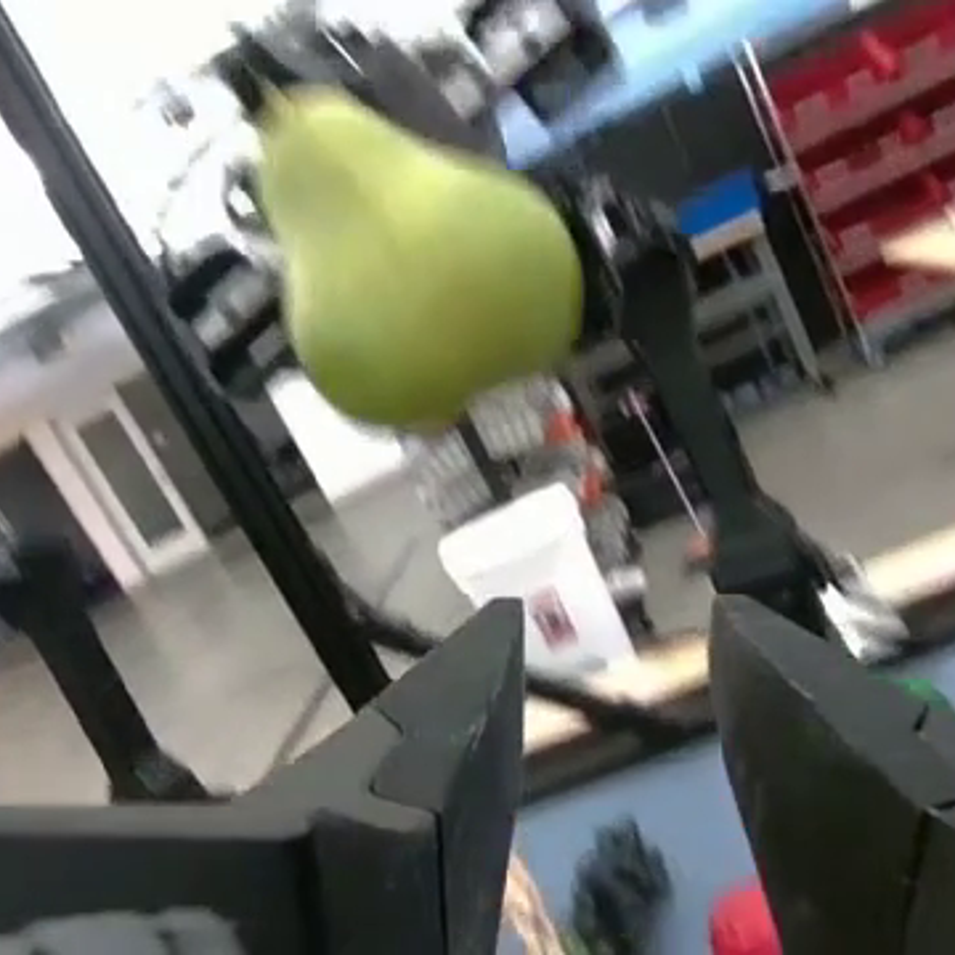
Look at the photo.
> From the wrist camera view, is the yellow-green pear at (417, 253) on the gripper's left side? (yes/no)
yes
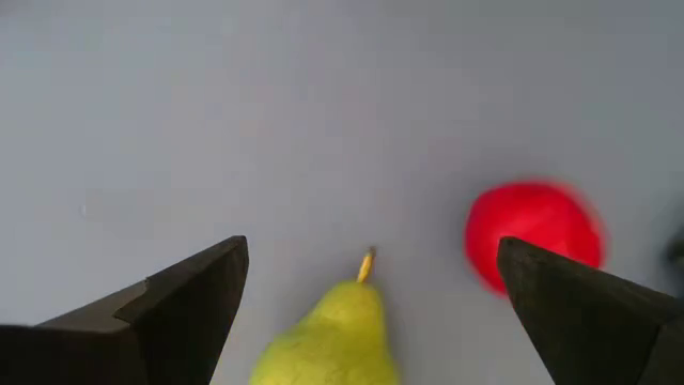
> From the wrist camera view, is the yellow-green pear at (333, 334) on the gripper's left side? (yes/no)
yes
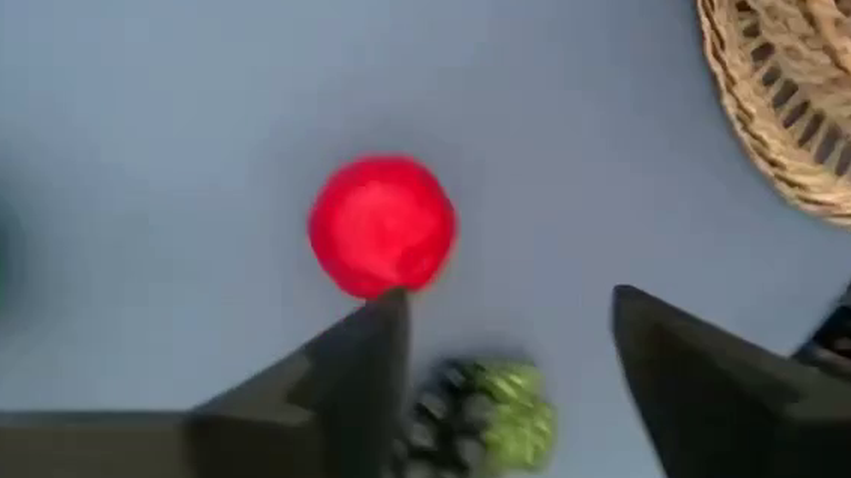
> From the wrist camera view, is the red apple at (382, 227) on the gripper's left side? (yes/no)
yes
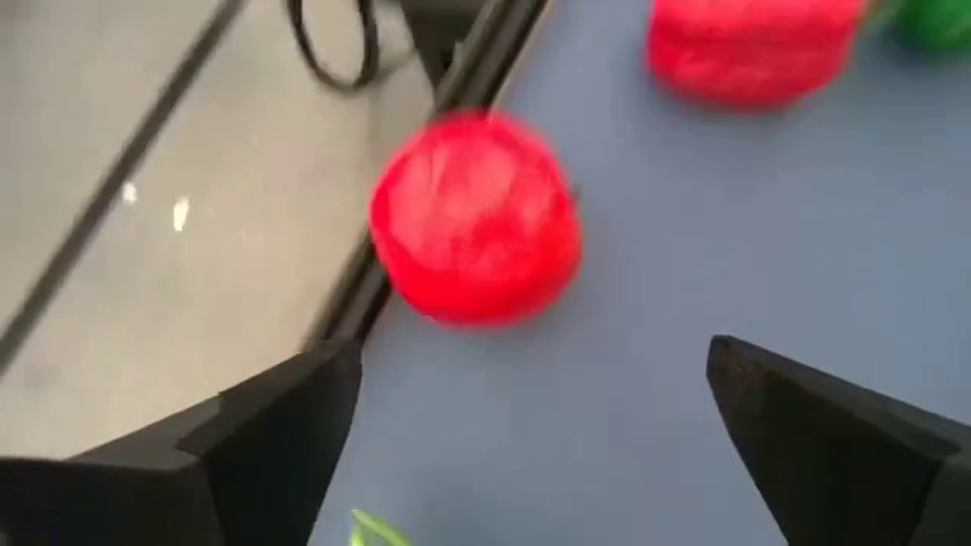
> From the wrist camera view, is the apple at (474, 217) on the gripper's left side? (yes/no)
yes
